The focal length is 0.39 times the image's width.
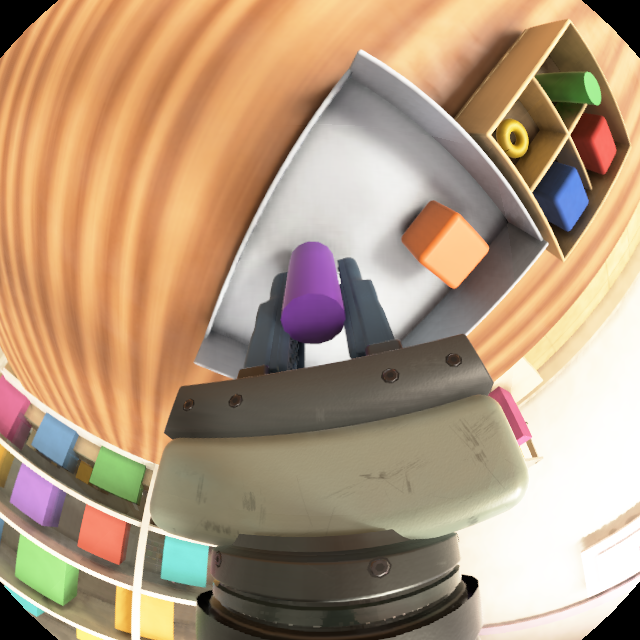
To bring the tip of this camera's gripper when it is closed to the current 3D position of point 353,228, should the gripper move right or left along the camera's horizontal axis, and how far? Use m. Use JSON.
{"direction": "right", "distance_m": 0.023}

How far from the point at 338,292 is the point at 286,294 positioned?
0.022m

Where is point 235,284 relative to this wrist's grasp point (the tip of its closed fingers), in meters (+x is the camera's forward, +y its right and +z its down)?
(0.025, -0.062, -0.005)

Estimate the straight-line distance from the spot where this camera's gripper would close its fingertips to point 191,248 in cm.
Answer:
9.9

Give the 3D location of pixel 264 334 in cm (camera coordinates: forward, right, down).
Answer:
(10.2, -2.3, 0.6)

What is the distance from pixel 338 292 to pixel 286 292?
0.071ft

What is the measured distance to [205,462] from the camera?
5.1cm

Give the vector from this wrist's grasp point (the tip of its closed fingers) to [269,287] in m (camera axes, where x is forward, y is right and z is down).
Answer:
(0.028, -0.036, -0.002)

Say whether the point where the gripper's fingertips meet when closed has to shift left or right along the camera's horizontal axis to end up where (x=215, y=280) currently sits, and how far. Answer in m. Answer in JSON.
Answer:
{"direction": "left", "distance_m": 0.080}

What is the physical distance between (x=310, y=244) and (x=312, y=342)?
0.056 meters

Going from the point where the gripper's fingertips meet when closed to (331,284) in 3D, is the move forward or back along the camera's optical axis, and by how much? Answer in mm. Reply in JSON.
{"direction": "back", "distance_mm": 50}

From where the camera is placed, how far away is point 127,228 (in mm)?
144

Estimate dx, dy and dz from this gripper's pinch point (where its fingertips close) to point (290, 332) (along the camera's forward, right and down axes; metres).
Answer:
(-0.049, -0.011, 0.027)

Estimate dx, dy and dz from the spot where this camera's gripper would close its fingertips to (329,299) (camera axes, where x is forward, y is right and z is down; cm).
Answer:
(-5.9, 0.4, 1.4)

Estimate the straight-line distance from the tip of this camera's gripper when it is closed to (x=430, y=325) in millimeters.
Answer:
104

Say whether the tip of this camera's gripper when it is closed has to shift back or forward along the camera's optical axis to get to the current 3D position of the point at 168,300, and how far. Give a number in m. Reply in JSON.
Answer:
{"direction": "forward", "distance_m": 0.036}

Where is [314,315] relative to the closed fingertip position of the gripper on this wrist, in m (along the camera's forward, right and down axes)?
(-0.055, -0.001, 0.020)

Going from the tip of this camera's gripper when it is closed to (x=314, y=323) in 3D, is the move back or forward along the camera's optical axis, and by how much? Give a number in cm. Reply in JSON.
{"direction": "back", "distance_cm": 5.2}

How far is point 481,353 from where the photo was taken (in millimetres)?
247

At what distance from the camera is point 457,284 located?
139mm
